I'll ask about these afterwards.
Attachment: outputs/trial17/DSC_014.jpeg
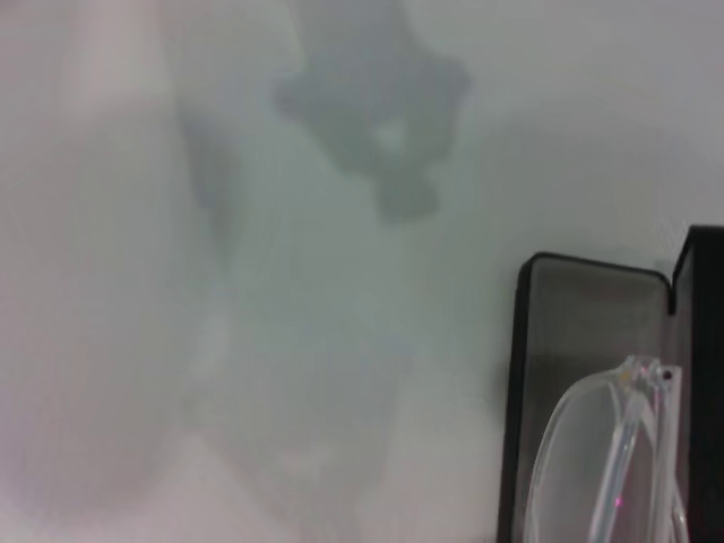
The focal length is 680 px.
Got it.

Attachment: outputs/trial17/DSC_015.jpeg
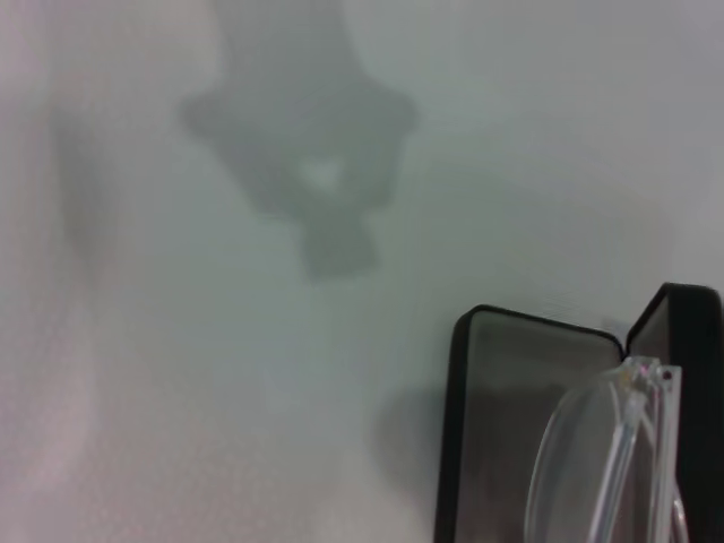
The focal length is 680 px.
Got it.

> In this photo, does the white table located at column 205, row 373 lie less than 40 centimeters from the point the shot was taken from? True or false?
True.
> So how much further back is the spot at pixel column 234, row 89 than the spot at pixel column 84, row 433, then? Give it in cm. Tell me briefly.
Looks like 5.2 centimeters.
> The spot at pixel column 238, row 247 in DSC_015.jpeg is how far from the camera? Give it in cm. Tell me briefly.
About 23.6 centimeters.
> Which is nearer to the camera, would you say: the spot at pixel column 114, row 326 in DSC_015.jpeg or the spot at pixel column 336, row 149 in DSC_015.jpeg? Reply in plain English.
Looks like the spot at pixel column 114, row 326 in DSC_015.jpeg.
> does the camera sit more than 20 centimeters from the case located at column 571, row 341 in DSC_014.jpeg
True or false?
True.
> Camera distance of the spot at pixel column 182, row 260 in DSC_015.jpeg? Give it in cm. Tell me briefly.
Approximately 22.8 centimeters.
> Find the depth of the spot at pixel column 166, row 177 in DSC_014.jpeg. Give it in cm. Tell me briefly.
28.9 centimeters, roughly.
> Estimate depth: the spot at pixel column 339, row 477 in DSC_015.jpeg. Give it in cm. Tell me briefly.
Close to 22.2 centimeters.
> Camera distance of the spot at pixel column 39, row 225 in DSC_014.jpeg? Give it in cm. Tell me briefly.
Roughly 27.4 centimeters.
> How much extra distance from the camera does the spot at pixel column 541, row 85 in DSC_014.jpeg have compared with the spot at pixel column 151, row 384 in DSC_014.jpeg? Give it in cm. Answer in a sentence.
My estimate is 7.1 centimeters.
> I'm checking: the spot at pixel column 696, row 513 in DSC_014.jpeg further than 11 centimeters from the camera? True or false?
True.
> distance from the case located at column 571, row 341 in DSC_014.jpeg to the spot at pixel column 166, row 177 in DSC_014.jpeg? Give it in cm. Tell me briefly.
Around 18.6 centimeters, point to point.
